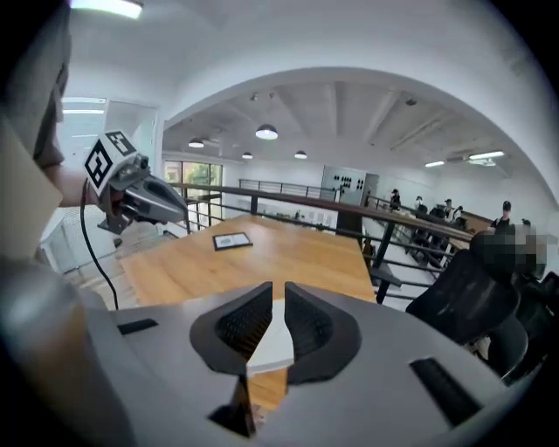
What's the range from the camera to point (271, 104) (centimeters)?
I'd say 314.2 centimeters.
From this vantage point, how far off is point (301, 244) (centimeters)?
The camera is 78.2 centimeters from point (301, 244).
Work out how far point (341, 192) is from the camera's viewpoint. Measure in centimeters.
Depth: 600.4 centimeters.
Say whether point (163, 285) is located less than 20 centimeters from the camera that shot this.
No
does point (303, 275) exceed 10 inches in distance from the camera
Yes
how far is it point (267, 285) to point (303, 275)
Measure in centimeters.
That's roughly 47.5 centimeters.
